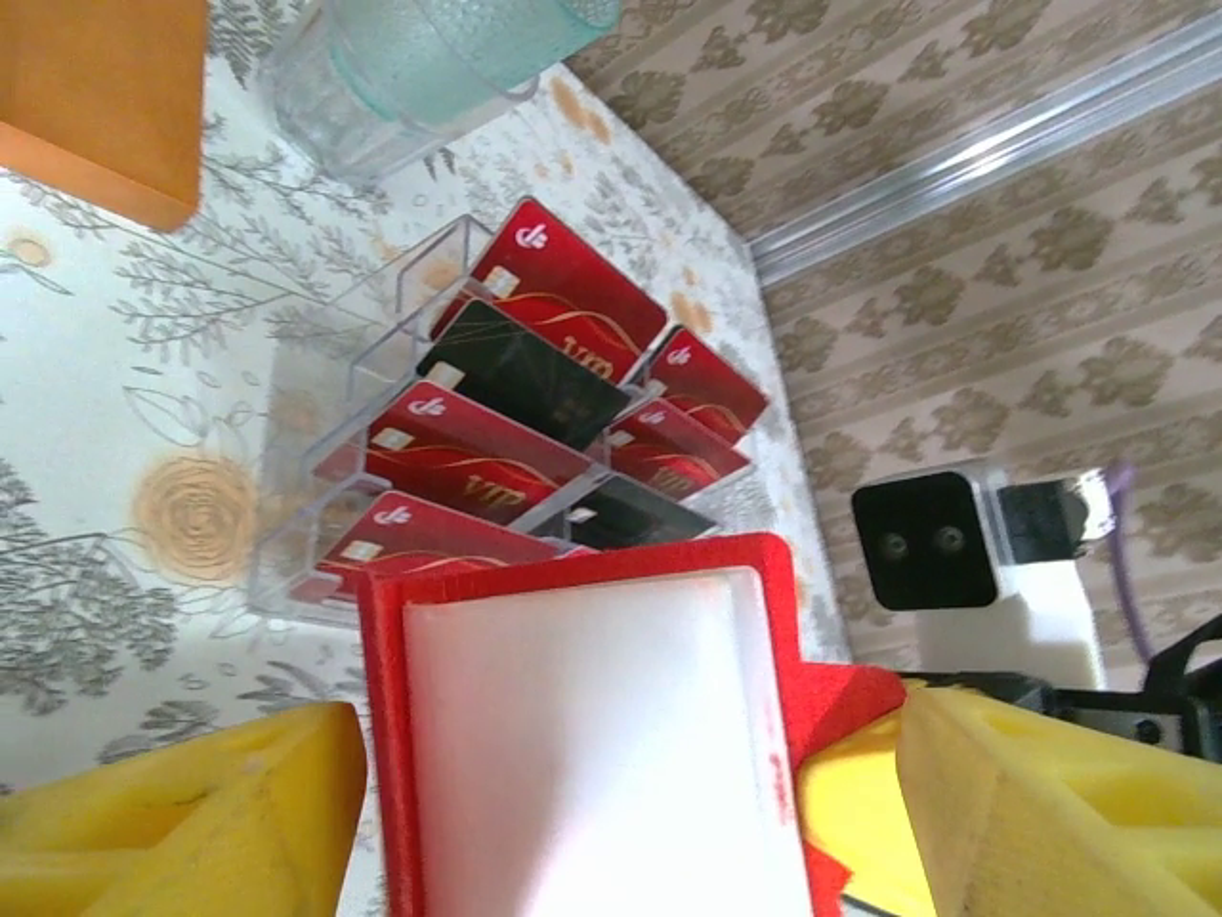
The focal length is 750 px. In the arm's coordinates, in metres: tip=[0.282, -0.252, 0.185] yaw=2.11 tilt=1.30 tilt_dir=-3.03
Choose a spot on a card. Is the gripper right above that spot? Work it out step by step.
Card: at (554, 285)
Going straight down, the gripper lands at: (34, 851)
Gap right in the image ≈ 0.048 m
Gap up in the image ≈ 0.168 m
Image right, in the arm's axes = (cos(yaw), sin(yaw)) = (cos(2.11), sin(2.11)) = (-0.513, 0.858)
Image up, in the arm's axes = (-sin(yaw), cos(yaw)) = (-0.858, -0.513)
Move = gap right × image right + gap up × image up = 0.048 × (-0.513, 0.858) + 0.168 × (-0.858, -0.513) = (-0.169, -0.045) m
Target = tip + move = (0.282, -0.252) + (-0.169, -0.045) = (0.113, -0.297) m
Distance to move = √((-0.169)² + (-0.045)²) = 0.175 m
Lined up (within 0.02 m)? 0.175 ≥ 0.02, so no
